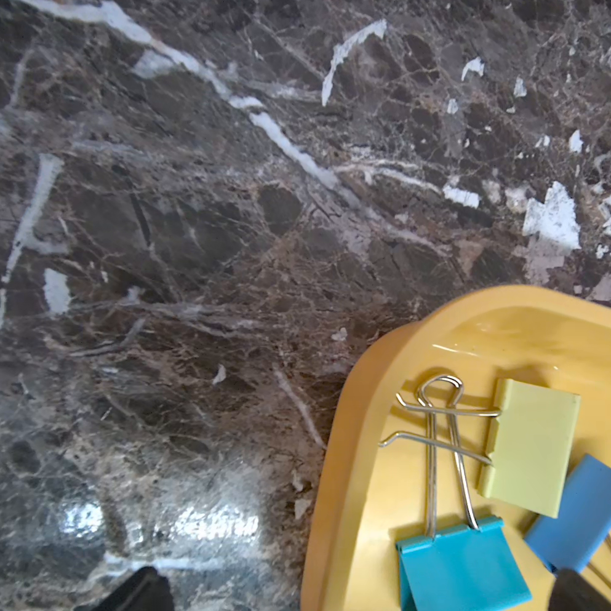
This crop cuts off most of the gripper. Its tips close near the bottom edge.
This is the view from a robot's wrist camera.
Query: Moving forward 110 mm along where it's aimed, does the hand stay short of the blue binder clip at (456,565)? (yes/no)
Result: no
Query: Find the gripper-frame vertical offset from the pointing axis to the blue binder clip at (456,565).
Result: down: 65 mm
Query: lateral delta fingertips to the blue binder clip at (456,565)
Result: right: 41 mm
